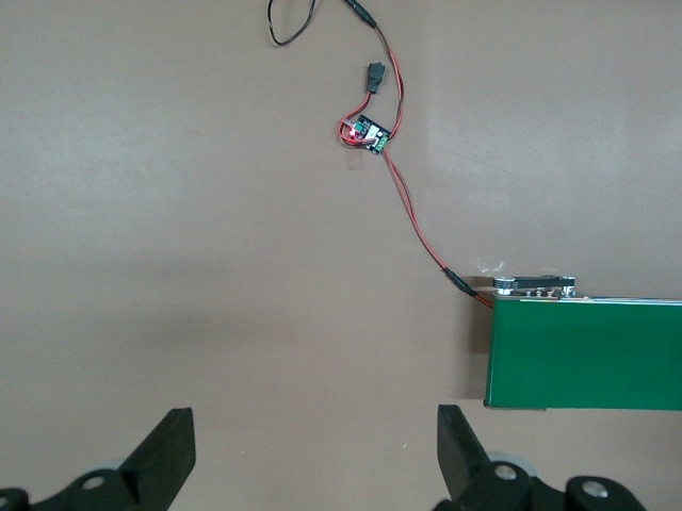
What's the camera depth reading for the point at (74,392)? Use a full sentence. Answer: The point at (74,392) appears at a camera distance of 61.3 cm.
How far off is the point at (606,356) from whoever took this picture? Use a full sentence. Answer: The camera sees the point at (606,356) at a depth of 54.5 cm.
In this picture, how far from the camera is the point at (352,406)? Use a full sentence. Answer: As far as I can tell, the point at (352,406) is 62.4 cm from the camera.
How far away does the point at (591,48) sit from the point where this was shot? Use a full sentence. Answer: Seen from the camera, the point at (591,48) lies at a depth of 55.5 cm.
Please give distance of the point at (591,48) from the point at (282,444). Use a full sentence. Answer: The Euclidean distance from the point at (591,48) to the point at (282,444) measures 71.8 cm.
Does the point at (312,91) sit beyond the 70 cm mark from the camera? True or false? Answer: False
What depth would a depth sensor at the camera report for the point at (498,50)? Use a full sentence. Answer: In this image, the depth of the point at (498,50) is roughly 55.4 cm.
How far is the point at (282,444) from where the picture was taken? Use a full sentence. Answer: The camera sees the point at (282,444) at a depth of 63.1 cm.
